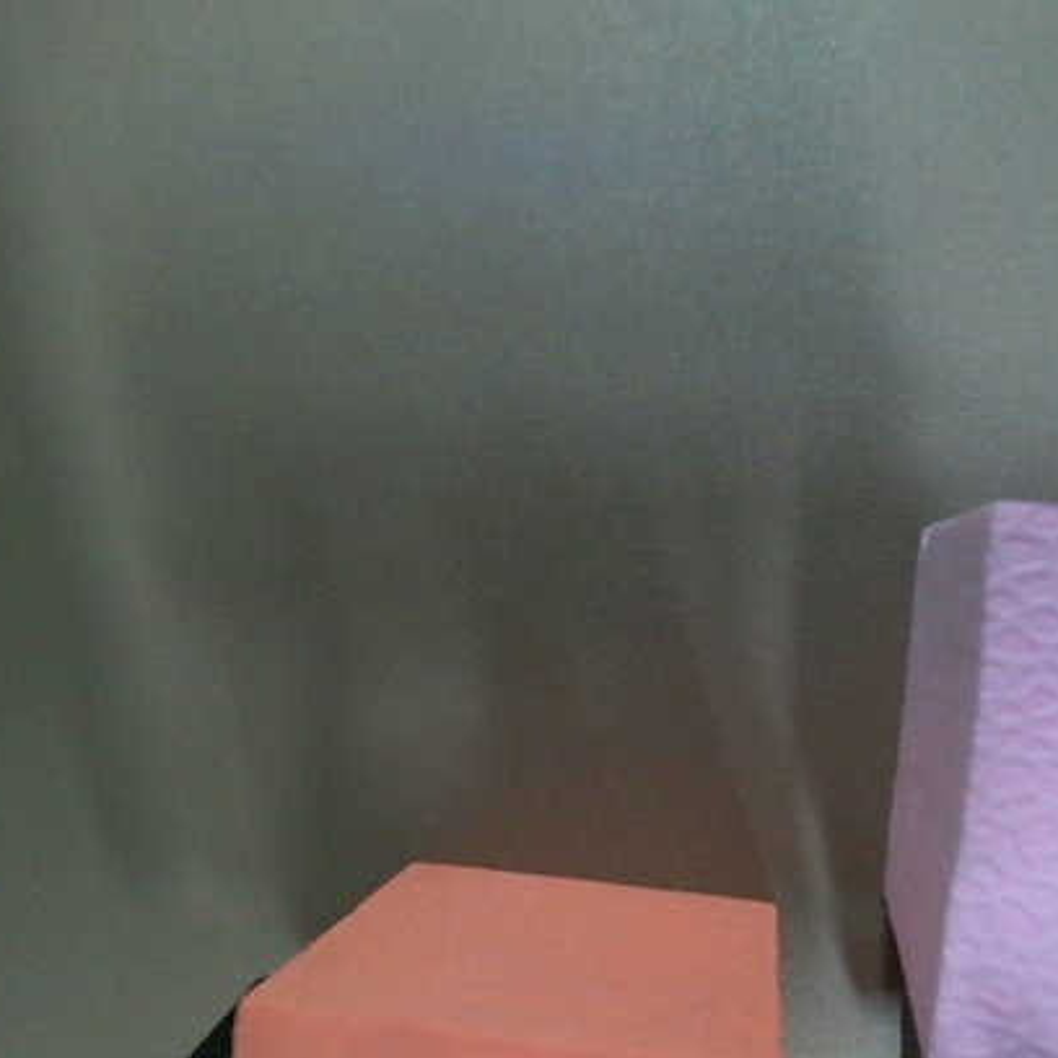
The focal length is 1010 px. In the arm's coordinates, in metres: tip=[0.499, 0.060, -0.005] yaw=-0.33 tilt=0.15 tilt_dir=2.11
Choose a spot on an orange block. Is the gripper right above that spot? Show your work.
Orange block: at (504, 1056)
Spot straight below the gripper: (609, 991)
Offset right in the image ~ 0.000 m
Offset up in the image ~ 0.017 m (measured parallel to the ground, though from here the point appears below the landing spot)
Image right, in the arm's axes = (cos(yaw), sin(yaw)) = (cos(-0.33), sin(-0.33)) = (0.946, -0.324)
Image up, in the arm's axes = (-sin(yaw), cos(yaw)) = (0.324, 0.946)
Move = offset right * image right + offset up * image up = 0.000 * (0.946, -0.324) + 0.017 * (0.324, 0.946) = (0.006, 0.016) m
Target = tip + move = (0.499, 0.060) + (0.006, 0.016) = (0.505, 0.076) m
Distance to move = sqrt(0.006**2 + 0.016**2) = 0.017 m
Lined up (within 0.02 m)? 0.017 < 0.02, so yes
